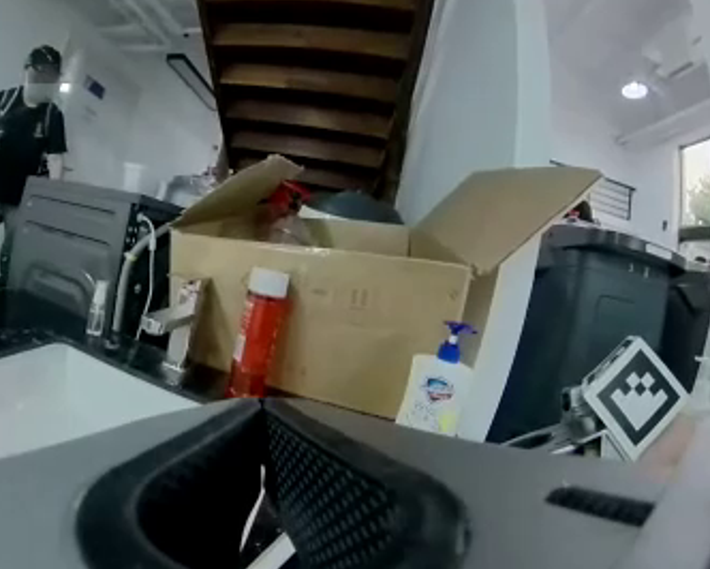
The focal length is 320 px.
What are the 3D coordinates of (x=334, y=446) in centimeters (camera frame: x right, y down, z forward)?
(-0.4, 4.0, 7.8)

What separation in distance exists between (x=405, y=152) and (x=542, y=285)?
1917 mm

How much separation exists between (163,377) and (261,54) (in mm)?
2029

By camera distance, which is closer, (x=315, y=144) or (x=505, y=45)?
(x=505, y=45)

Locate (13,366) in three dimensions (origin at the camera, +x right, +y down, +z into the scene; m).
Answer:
(-0.507, 0.153, 0.319)

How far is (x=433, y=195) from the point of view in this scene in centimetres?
150.6

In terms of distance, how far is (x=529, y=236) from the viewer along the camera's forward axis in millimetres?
492

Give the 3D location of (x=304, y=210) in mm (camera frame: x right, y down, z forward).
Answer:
(-227, -346, 1480)

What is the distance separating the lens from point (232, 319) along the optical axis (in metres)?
0.54

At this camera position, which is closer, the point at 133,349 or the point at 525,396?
the point at 133,349

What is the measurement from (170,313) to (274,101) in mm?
2115

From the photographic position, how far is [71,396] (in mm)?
427

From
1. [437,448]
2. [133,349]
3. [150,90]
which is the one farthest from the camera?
[150,90]

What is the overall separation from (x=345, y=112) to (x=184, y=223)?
6.176 feet

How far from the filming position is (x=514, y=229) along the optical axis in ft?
1.77

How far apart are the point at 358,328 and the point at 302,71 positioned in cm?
191.7

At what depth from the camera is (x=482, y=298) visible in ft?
2.73

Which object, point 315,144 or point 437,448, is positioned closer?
point 437,448

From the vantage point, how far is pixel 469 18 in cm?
111.6

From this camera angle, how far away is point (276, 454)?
0.323 feet

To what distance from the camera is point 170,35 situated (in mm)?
1958

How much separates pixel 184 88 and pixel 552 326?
155.51 inches

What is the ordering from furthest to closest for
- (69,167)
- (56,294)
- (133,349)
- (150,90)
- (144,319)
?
(150,90) → (69,167) → (56,294) → (133,349) → (144,319)
